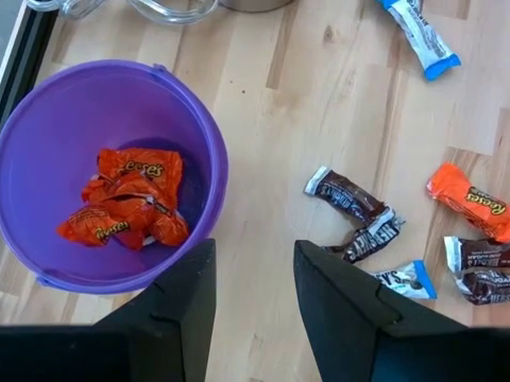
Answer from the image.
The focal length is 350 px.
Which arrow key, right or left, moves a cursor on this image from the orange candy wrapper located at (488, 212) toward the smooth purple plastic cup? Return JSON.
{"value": "left"}
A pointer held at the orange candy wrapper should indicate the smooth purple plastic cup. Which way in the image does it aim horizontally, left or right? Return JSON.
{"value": "left"}
